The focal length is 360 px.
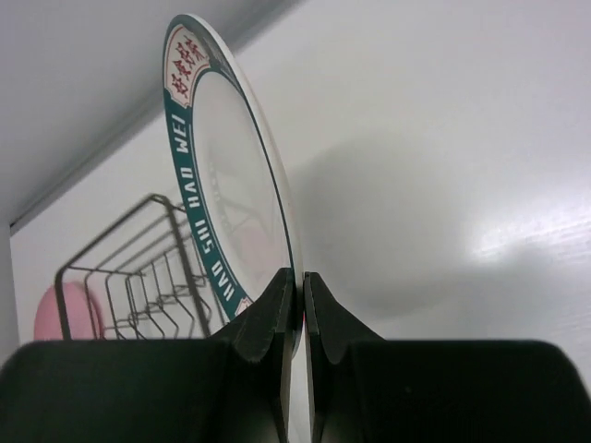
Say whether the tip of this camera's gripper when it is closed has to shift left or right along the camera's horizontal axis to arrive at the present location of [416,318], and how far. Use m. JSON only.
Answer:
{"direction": "right", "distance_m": 0.112}

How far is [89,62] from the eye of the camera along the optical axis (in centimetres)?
52.2

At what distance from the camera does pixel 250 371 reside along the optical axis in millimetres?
50

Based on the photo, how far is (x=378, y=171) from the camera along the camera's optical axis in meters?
0.377

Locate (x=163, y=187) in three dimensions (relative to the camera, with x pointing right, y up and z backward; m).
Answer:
(-0.212, 0.058, -0.555)

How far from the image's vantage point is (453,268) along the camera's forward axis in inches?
13.09

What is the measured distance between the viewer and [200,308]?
0.496m

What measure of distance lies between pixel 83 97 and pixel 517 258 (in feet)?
2.121

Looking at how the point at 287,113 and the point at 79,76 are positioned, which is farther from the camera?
the point at 79,76

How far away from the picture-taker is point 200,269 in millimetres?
500

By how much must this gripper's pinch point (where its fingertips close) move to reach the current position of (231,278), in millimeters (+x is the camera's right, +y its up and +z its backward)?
(-44, -13, -91)

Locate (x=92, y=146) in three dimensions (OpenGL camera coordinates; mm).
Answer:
(-391, 149, -672)

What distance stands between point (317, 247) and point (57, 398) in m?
0.379

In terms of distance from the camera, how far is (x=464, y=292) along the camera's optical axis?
1.071 feet

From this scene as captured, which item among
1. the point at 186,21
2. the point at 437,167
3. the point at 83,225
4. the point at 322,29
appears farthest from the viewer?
the point at 83,225

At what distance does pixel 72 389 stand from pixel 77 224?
770 mm

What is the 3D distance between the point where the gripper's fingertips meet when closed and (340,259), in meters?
0.247

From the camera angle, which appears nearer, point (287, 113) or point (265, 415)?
point (265, 415)

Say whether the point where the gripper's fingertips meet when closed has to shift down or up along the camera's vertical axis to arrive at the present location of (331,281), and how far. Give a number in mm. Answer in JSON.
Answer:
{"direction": "down", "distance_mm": 39}

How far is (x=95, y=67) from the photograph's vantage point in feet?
1.752

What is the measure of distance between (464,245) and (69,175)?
72.5 cm

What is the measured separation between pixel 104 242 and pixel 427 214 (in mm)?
545

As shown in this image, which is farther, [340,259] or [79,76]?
[79,76]

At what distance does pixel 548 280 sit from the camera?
0.966ft

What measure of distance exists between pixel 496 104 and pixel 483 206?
0.092m

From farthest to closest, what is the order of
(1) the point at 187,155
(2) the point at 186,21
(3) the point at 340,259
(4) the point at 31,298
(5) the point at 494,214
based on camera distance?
(4) the point at 31,298, (3) the point at 340,259, (5) the point at 494,214, (1) the point at 187,155, (2) the point at 186,21

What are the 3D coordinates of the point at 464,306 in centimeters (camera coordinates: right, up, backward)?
(14.6, -7.3, -32.5)
